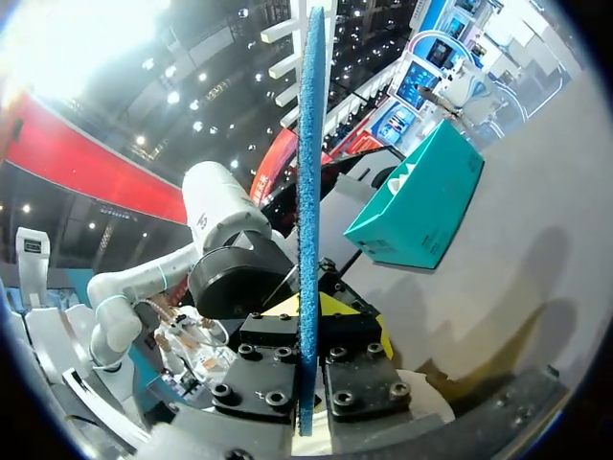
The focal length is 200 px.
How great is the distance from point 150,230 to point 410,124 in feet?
30.120

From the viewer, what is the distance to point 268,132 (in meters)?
6.411

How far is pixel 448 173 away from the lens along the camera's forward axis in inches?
12.59

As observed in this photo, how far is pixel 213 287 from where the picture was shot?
12.7cm

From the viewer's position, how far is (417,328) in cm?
22.7

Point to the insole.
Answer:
(308, 191)

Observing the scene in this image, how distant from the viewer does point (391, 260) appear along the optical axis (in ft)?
1.525

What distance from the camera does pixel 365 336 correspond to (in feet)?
0.228

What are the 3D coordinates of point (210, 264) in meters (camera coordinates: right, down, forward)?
(-0.075, 0.032, 0.136)

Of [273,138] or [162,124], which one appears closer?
[162,124]

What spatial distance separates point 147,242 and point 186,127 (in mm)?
3819

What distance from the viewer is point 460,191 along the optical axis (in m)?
0.316

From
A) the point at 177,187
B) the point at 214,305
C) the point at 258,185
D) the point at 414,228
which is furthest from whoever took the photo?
the point at 258,185

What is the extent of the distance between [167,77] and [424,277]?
5.802m

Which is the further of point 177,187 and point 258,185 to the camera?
point 258,185

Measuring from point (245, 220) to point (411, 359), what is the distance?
266 mm

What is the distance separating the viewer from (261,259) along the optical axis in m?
0.170

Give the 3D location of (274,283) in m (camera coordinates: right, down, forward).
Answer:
(-0.032, 0.055, 0.170)
